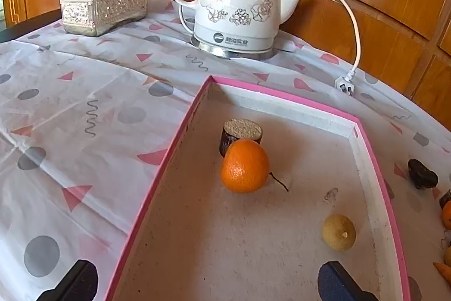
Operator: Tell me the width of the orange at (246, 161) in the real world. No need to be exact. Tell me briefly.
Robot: The orange at (246, 161) is roughly 35 millimetres across.
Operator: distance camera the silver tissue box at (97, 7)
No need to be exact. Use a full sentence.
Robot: The estimated depth of the silver tissue box at (97, 7) from the camera is 393 millimetres.
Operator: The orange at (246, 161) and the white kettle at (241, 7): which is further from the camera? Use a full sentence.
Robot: Between the orange at (246, 161) and the white kettle at (241, 7), the greater distance from the camera belongs to the white kettle.
